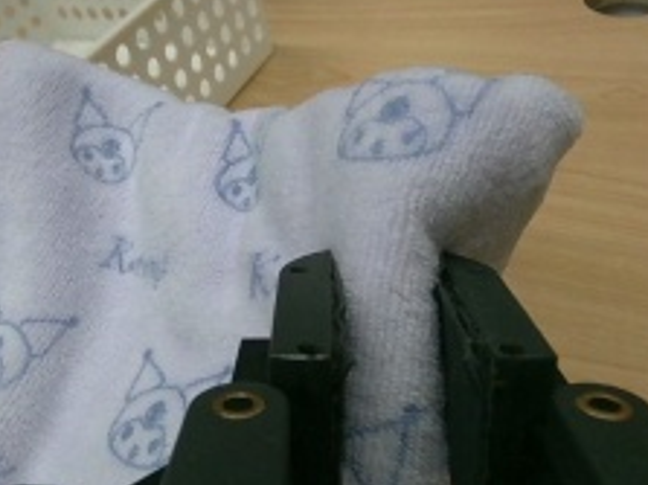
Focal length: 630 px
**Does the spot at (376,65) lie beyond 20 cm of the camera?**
Yes

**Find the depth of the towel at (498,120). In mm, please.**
89 mm

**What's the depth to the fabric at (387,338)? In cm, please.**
8.6 cm

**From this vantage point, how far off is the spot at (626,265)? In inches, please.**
9.2 in

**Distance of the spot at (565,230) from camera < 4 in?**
No

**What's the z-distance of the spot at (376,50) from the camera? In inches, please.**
14.9 in

